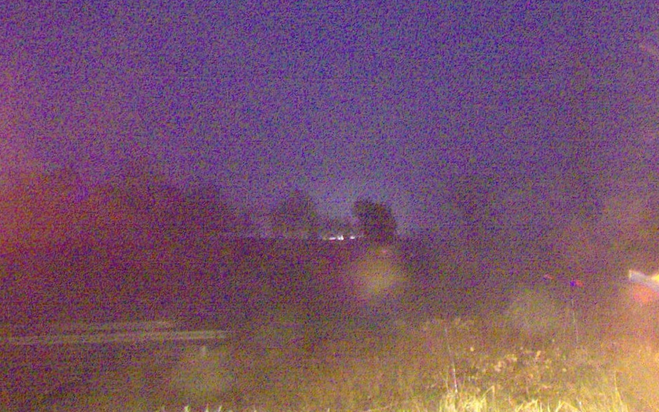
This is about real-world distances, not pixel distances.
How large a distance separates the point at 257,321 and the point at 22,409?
17.0 m

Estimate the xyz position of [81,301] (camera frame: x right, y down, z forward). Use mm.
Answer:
(-19833, 7537, 63528)

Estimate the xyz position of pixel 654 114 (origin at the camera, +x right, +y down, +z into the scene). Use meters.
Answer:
(0.98, -0.27, 2.11)

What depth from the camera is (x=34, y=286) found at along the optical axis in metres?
77.5

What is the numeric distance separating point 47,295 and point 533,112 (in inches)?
2783

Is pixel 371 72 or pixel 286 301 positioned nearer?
pixel 371 72

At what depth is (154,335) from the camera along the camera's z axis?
29063 millimetres

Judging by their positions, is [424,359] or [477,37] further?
[424,359]

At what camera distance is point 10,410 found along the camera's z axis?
26363 millimetres

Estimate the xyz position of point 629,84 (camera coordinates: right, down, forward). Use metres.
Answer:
(1.03, -0.40, 2.43)

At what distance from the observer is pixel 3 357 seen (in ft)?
93.7

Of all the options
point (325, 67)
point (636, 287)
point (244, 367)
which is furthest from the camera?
point (636, 287)

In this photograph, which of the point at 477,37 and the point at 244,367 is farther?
the point at 244,367

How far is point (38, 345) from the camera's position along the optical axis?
2923 centimetres

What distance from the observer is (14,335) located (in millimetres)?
29694

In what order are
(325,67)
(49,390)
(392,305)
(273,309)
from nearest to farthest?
(325,67), (49,390), (273,309), (392,305)

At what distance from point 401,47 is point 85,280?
83.8 meters

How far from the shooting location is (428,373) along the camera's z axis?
436 inches

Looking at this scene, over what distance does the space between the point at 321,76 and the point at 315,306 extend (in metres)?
51.1

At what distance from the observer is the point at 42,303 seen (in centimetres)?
6050

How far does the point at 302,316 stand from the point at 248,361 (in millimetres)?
25706

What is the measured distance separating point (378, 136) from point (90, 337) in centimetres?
2908

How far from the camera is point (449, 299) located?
58.4 meters
